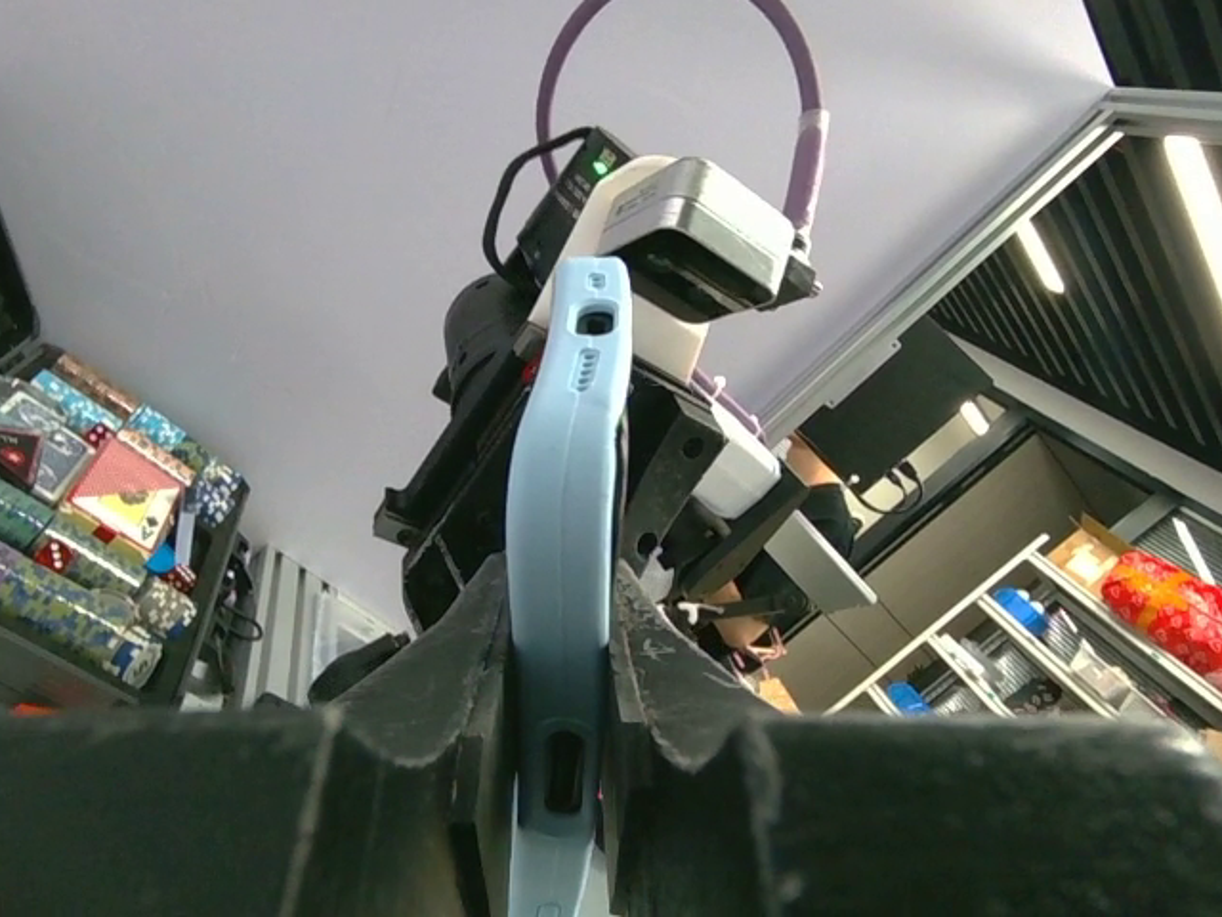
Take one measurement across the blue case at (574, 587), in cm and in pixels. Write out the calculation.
Physical size ~ 1.2 cm
Endpoints: (508, 583), (611, 590)
Apparent size = sqrt((611 - 508)**2 + (590 - 583)**2) = 103 px
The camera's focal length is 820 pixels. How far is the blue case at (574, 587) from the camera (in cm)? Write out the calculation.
Depth = focal length * physical size / apparent size = 820 * 1.2 / 103 = 9.6 cm
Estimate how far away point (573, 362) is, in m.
0.11
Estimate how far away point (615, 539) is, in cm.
11.4
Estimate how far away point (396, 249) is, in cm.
73.8
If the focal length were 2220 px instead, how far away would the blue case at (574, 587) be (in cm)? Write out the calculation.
Depth = focal length * physical size / apparent size = 2220 * 1.2 / 103 = 25.9 cm
